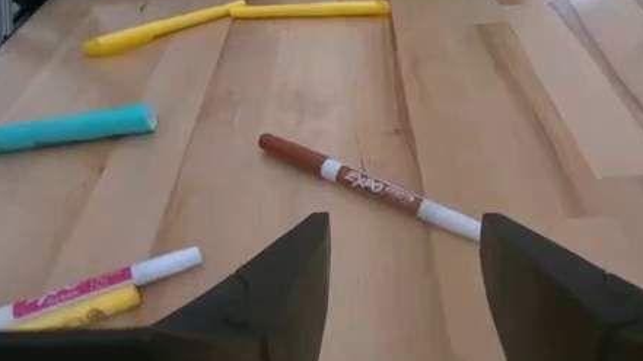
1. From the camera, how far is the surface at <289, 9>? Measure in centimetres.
Approximately 39.8 centimetres.
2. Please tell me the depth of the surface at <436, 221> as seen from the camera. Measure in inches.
Approximately 9.0 inches.
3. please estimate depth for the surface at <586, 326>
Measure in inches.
Approximately 2.5 inches.
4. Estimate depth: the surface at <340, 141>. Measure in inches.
Approximately 11.1 inches.
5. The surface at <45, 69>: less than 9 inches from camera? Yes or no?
No.
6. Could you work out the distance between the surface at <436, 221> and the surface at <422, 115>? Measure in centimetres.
Approximately 8.8 centimetres.
